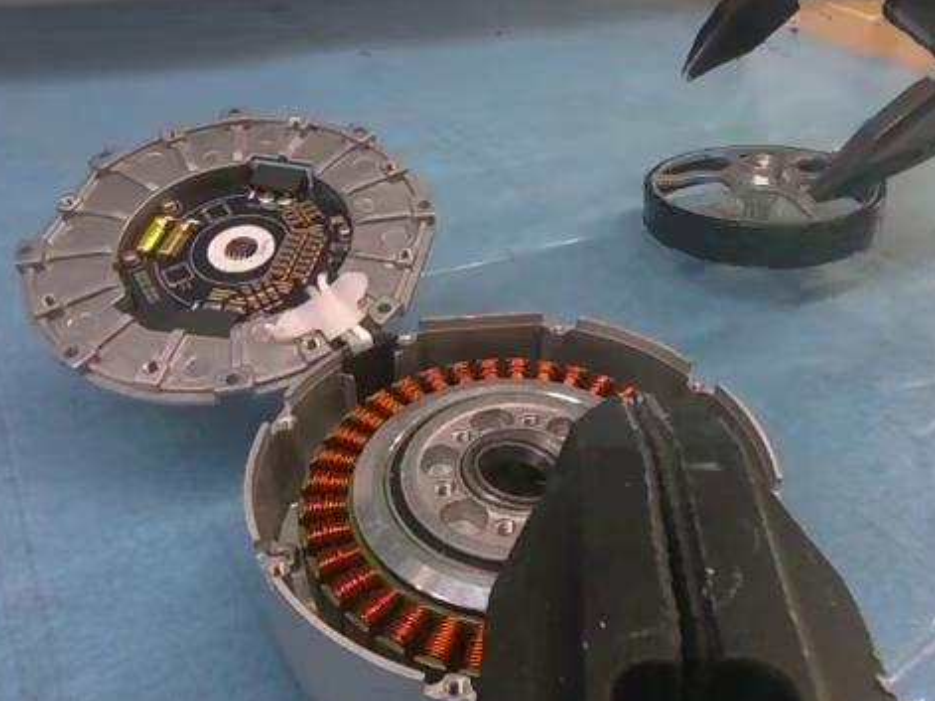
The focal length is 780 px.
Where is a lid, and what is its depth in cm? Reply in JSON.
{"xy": [235, 253], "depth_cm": 19.1}
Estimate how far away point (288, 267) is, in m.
0.188
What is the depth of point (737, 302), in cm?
26.1
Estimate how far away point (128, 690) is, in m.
0.136
